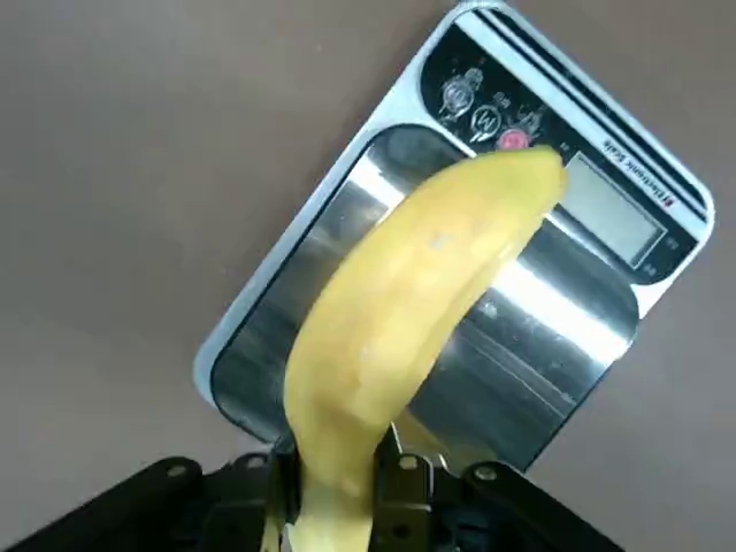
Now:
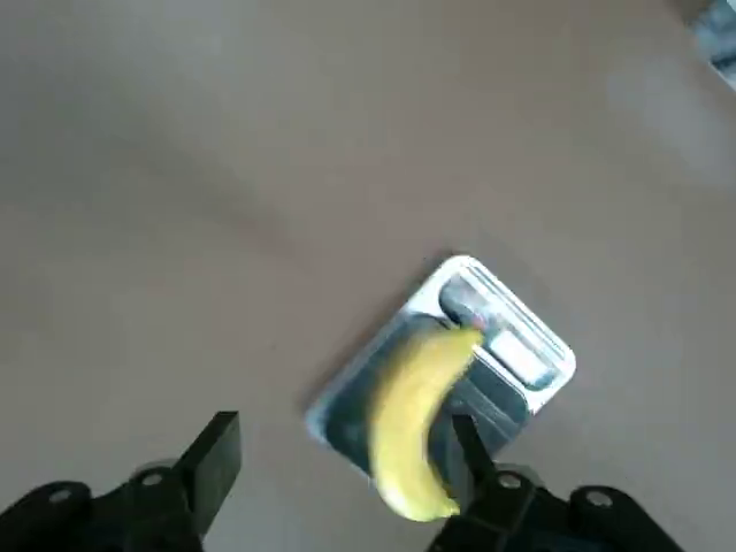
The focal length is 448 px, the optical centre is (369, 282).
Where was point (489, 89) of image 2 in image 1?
out of view
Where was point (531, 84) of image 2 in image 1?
out of view
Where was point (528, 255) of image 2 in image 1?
out of view
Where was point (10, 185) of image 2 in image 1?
out of view
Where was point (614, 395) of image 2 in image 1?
out of view
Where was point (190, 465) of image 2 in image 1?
on the gripper
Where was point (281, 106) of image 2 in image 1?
out of view
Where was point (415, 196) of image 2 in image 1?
out of view
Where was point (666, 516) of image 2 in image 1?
out of view
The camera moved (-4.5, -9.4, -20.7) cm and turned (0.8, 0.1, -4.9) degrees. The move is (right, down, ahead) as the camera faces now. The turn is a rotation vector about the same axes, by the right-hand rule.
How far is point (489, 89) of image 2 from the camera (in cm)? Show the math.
Match in image 1: out of view, so can't triangulate
Depth by eye ≈ 37.5 cm
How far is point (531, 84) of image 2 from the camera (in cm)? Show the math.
Match in image 1: out of view, so can't triangulate
Depth by eye ≈ 37.5 cm
